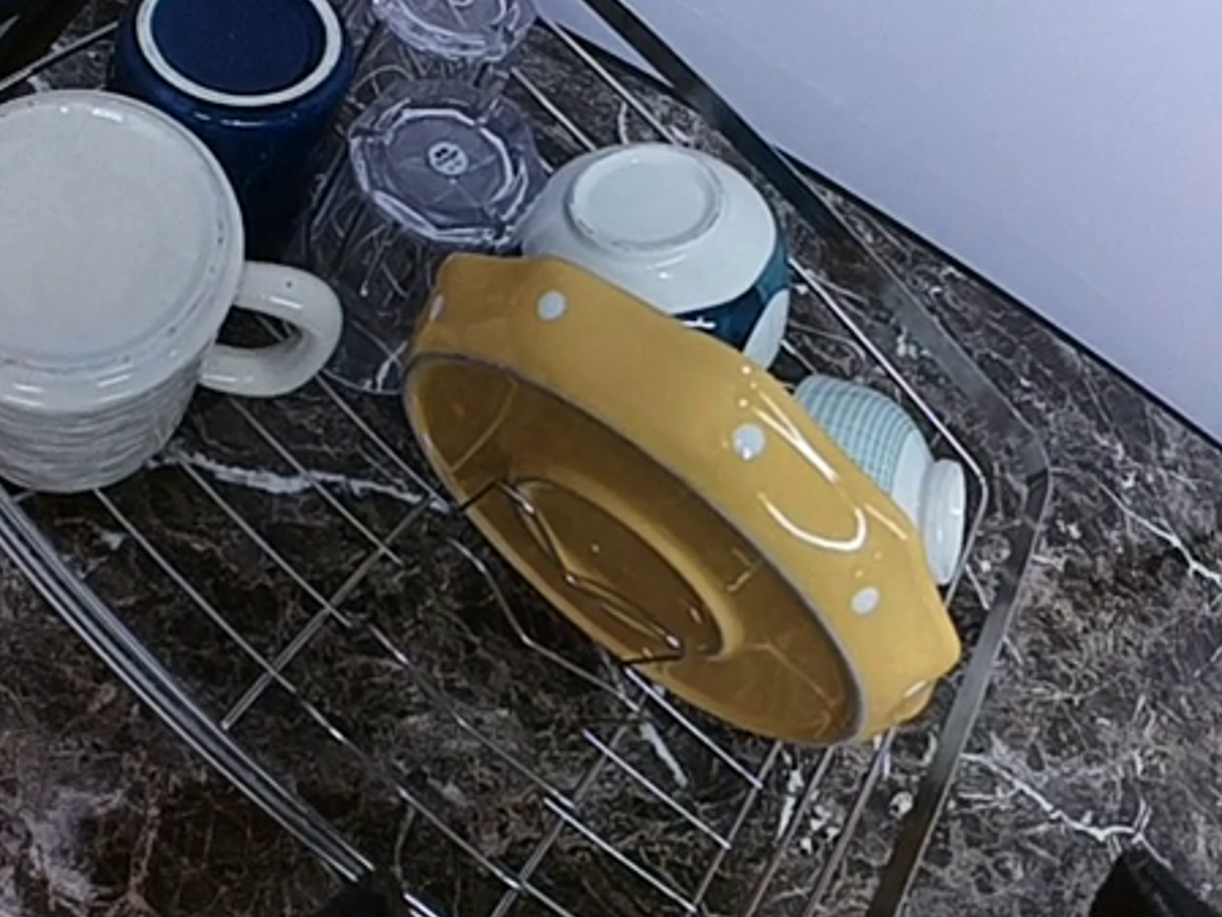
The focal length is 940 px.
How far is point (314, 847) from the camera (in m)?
0.27
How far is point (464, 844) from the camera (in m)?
0.30
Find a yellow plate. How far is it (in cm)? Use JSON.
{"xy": [654, 477], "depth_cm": 21.9}
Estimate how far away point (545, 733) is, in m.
0.34
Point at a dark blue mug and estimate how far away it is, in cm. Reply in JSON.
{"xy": [229, 42], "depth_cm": 24.9}
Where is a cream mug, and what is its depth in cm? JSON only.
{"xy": [72, 270], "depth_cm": 19.6}
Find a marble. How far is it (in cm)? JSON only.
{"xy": [85, 877], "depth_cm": 22.1}
